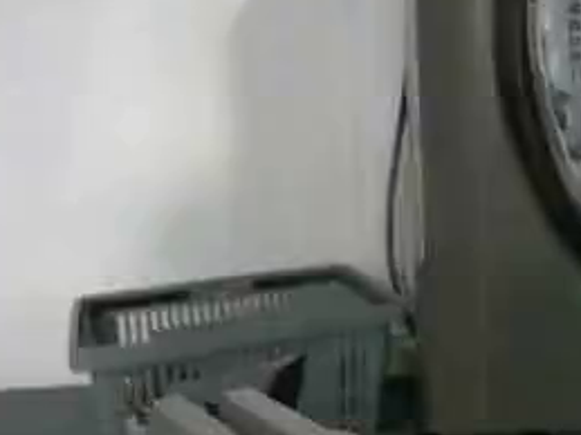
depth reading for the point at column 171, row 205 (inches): 45.1
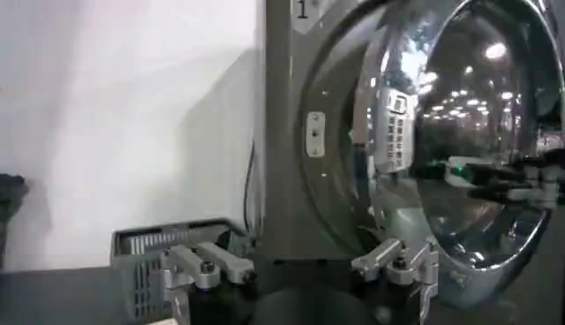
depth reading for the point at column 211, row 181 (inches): 42.5
